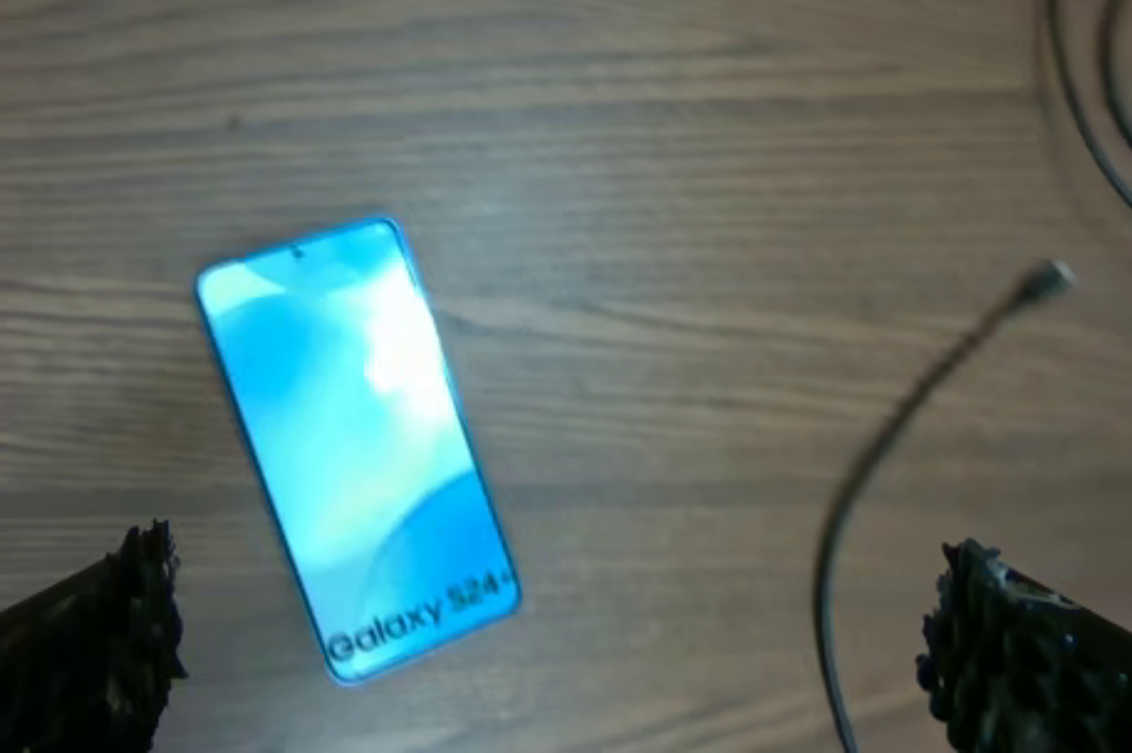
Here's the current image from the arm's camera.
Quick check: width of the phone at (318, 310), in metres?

0.073 m

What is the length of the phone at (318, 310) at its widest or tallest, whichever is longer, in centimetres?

15.5 cm

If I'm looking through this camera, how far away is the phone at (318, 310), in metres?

0.290 m

